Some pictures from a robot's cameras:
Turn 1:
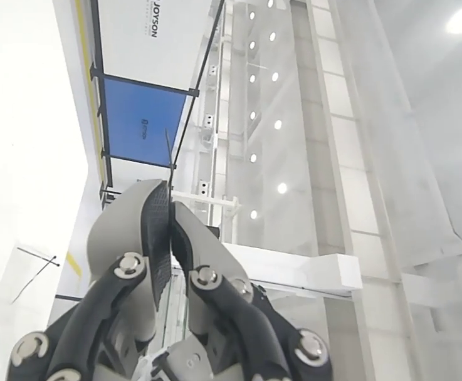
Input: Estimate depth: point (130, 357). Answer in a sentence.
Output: Point (130, 357) is at a depth of 0.3 ft.
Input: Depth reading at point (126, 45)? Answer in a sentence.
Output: As far as I can tell, point (126, 45) is 5.9 ft from the camera.
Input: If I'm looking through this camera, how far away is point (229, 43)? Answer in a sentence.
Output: The distance between the camera and point (229, 43) comes out to 19.2 ft.
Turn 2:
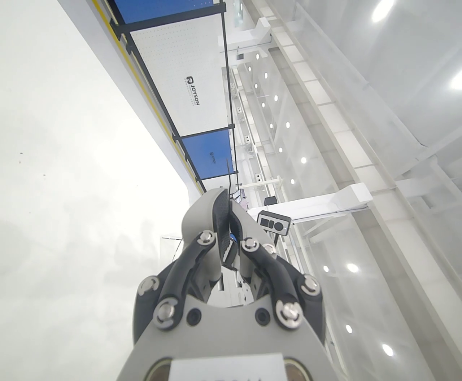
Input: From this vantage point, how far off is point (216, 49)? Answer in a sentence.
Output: Point (216, 49) has a depth from the camera of 4.8 ft.
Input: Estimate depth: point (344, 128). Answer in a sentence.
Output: In camera coordinates, point (344, 128) has a depth of 10.6 ft.
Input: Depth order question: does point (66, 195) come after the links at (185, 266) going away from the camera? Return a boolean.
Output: True
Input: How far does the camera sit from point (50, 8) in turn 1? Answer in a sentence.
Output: The depth of point (50, 8) in turn 1 is 1.1 ft.
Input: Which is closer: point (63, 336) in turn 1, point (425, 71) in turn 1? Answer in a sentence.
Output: Weighing point (63, 336) in turn 1 against point (425, 71) in turn 1 for camera distance, the nearer is point (63, 336) in turn 1.
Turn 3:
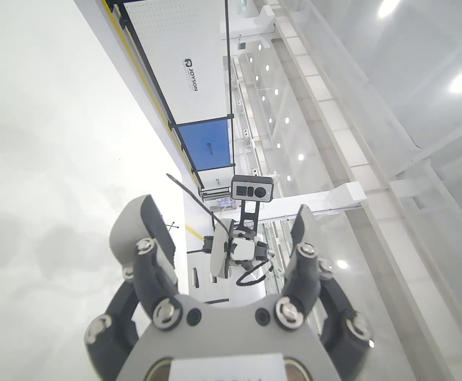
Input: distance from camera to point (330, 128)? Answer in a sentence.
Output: The image puts point (330, 128) at a depth of 10.5 ft.
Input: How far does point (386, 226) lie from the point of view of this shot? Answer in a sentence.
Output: The depth of point (386, 226) is 8.4 ft.
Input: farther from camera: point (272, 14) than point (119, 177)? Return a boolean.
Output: True
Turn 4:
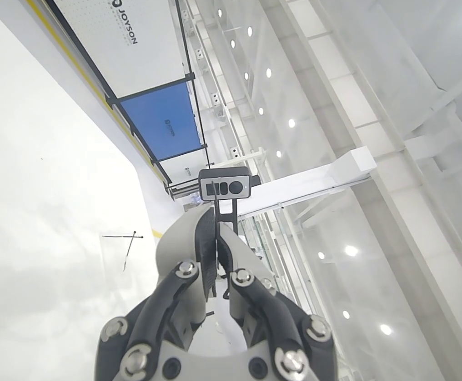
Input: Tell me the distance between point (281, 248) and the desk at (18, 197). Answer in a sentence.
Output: Point (281, 248) and the desk at (18, 197) sit about 17.5 ft from each other.
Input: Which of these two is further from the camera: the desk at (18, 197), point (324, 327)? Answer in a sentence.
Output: Of the desk at (18, 197) and point (324, 327), the one with the larger depth is the desk at (18, 197).
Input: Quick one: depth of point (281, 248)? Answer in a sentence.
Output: Point (281, 248) lies at roughly 16.8 ft from the camera.
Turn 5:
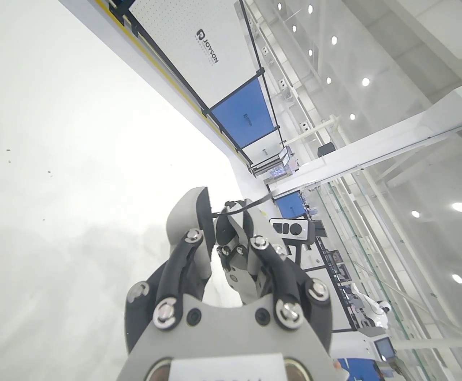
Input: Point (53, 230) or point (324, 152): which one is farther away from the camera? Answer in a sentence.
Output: Depth comparison of point (53, 230) and point (324, 152): the farther is point (324, 152).
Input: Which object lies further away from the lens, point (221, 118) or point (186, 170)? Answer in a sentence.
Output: Seen from the camera, of point (221, 118) and point (186, 170) the further one is point (221, 118).
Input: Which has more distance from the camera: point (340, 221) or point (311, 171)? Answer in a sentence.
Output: Of the pair point (311, 171) and point (340, 221), the one farther out is point (340, 221).
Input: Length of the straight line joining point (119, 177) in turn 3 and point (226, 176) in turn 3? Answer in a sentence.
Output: The estimated distance from point (226, 176) in turn 3 to point (119, 177) in turn 3 is 10.4 ft.
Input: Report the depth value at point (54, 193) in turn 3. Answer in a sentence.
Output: From where the picture was taken, point (54, 193) in turn 3 is about 0.7 ft away.
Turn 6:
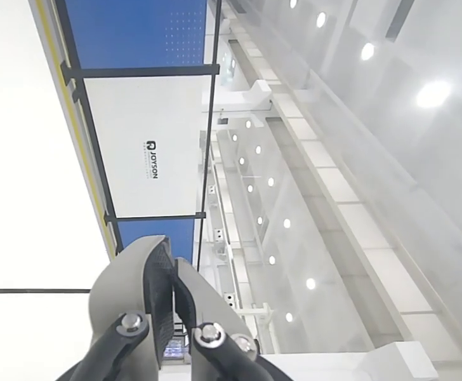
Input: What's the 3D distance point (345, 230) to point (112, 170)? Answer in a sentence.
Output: Going straight from point (345, 230) to point (112, 170) covers 10.6 ft.
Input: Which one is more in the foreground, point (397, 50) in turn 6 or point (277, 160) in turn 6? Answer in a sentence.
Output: Checking point (397, 50) in turn 6 against point (277, 160) in turn 6, the one with less depth is point (397, 50) in turn 6.
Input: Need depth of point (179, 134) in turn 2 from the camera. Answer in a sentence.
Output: Point (179, 134) in turn 2 has a depth from the camera of 7.1 ft.
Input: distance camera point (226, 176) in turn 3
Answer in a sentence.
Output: Seen from the camera, point (226, 176) in turn 3 lies at a depth of 11.4 ft.
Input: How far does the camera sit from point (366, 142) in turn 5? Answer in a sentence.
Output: Measured from the camera, point (366, 142) in turn 5 is 9.1 ft away.
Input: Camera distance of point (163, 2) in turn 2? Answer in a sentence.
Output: From where the picture was taken, point (163, 2) in turn 2 is about 3.9 ft away.
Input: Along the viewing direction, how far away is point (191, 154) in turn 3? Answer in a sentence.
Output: The distance between the lens and point (191, 154) in turn 3 is 8.7 ft.
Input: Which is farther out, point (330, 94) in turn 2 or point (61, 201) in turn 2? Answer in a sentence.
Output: From the camera's viewpoint, the farther of point (330, 94) in turn 2 and point (61, 201) in turn 2 is point (330, 94) in turn 2.
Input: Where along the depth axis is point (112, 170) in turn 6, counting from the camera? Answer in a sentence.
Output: The image puts point (112, 170) in turn 6 at a depth of 6.5 ft.
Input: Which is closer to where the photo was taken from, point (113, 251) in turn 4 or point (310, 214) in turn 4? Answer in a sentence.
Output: Between point (113, 251) in turn 4 and point (310, 214) in turn 4, the lens is nearest to point (113, 251) in turn 4.
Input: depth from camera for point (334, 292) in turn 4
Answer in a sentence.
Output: The range from the camera to point (334, 292) in turn 4 is 13.8 ft.
